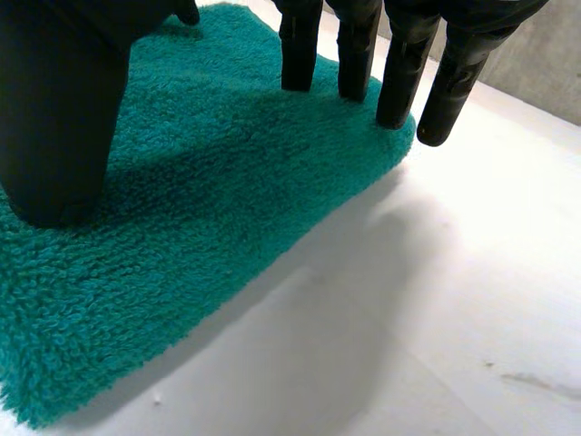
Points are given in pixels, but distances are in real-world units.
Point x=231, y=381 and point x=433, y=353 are 7 cm apart.
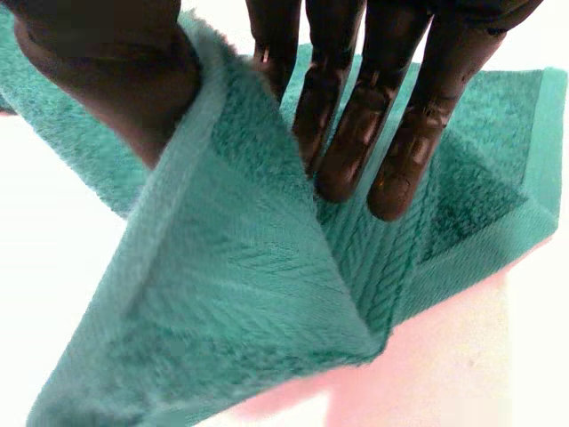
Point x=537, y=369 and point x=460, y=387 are 3 cm apart.
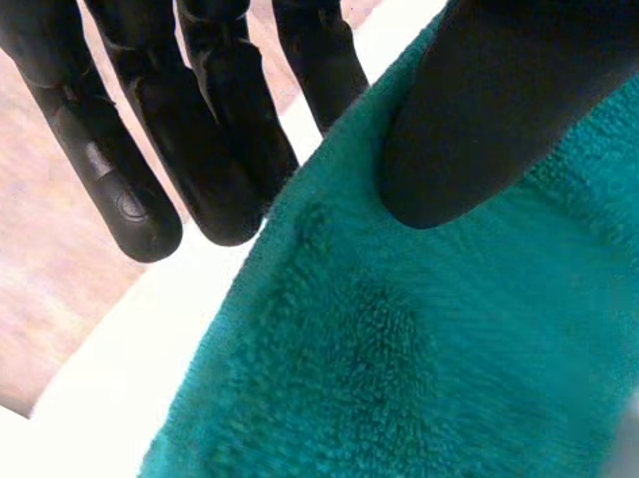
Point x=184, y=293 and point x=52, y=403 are 25 cm apart.
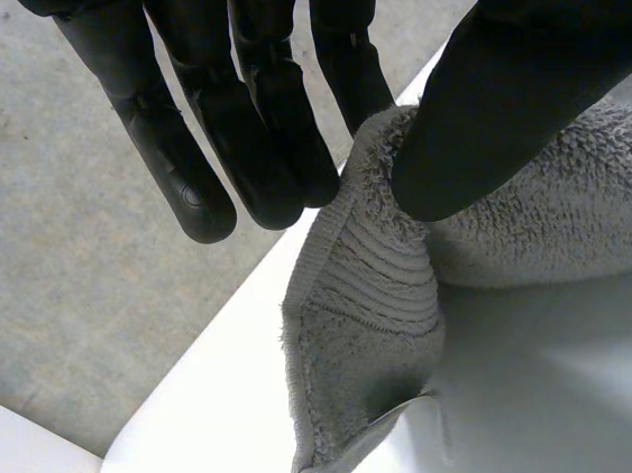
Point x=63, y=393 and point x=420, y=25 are 85 cm apart.
